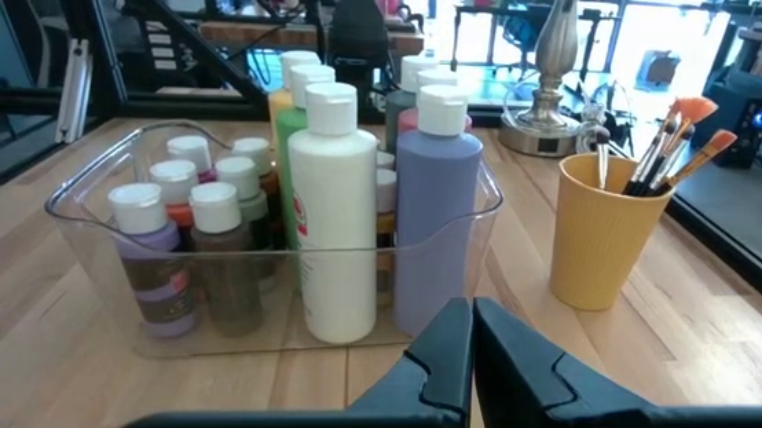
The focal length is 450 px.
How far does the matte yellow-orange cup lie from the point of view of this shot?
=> 11.9 inches
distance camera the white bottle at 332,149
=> 9.0 inches
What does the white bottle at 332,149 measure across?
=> 1.8 inches
